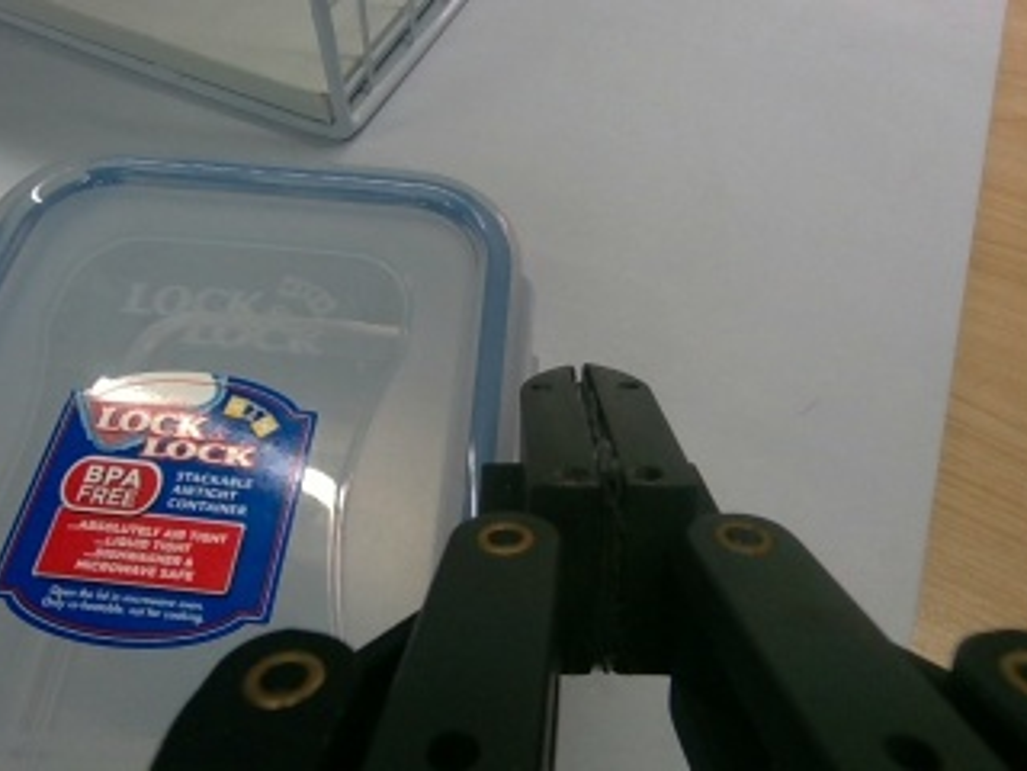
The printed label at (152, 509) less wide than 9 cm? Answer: yes
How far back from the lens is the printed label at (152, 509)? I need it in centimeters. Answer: 13.6 cm
